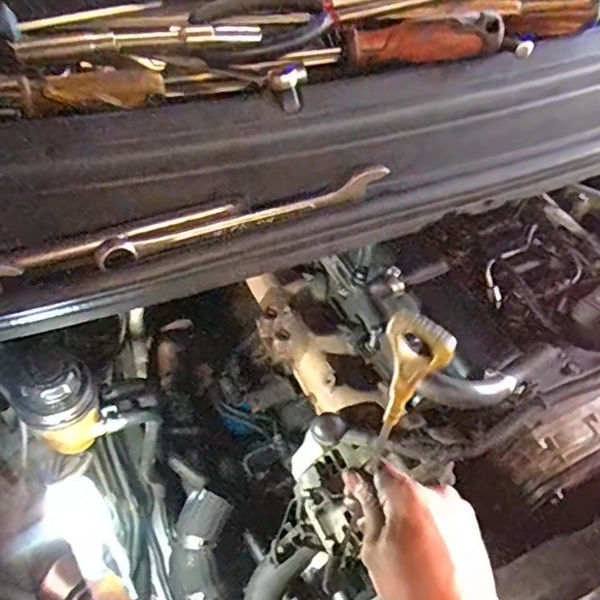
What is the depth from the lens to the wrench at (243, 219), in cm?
39.9
